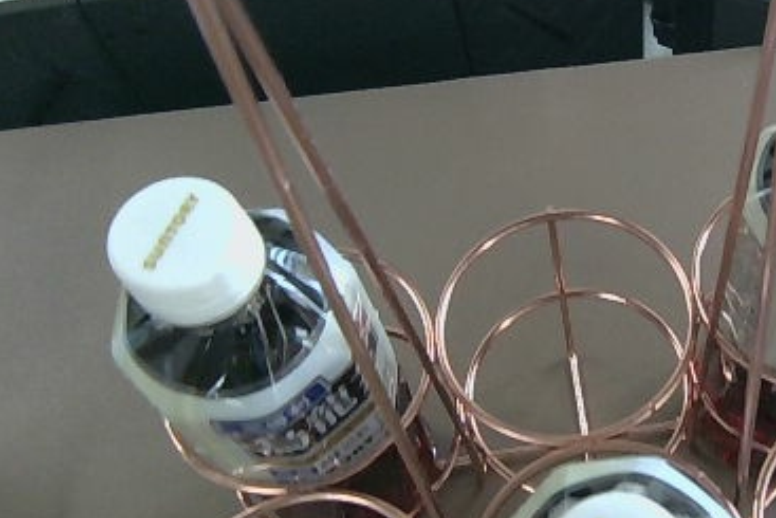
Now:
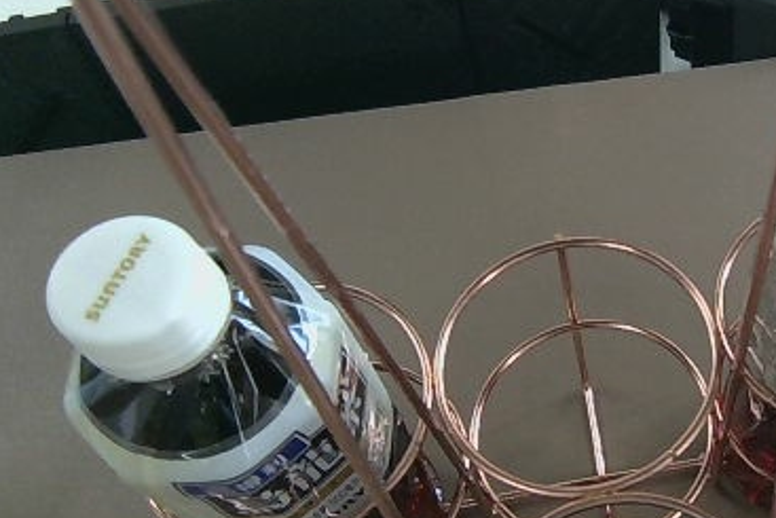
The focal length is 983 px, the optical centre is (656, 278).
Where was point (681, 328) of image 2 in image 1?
[661, 297]
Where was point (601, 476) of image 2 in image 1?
[584, 434]
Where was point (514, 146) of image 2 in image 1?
[505, 127]
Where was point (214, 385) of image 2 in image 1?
[248, 332]
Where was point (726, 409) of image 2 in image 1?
[700, 371]
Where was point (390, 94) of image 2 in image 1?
[384, 75]
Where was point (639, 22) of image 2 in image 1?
[624, 10]
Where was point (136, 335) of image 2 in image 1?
[186, 283]
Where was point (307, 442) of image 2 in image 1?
[327, 388]
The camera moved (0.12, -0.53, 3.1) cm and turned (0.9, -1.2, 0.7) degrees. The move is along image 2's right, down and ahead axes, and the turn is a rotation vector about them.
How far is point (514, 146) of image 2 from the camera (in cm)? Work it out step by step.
Match in image 1: (505, 127)
Lens distortion: small
Without the rotation = (505, 127) rotated by (-0.9, 1.2, -0.7) degrees = (525, 145)
Disparity in x = 525 - 514 = 11 px
Pixels from centre = 525 - 656 = -131 px
Depth = (focal length · move right - pixels from centre · move ahead) / disparity = (983 · 0.12 - (-131) · 3.1) / 11 = (117.96 - (-406.1)) / 11 = 524.06 / 11 = 47.6 cm
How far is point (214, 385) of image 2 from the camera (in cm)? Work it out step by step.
Match in image 1: (248, 332)
Lens distortion: small
Without the rotation = (248, 332) rotated by (-0.9, 1.2, -0.7) degrees = (272, 352)
Disparity in x = 272 - 214 = 58 px
Pixels from centre = 272 - 656 = -384 px
Depth = (focal length · move right - pixels from centre · move ahead) / disparity = (983 · 0.12 - (-384) · 3.1) / 58 = (117.96 - (-1190.4)) / 58 = 1308.36 / 58 = 22.6 cm
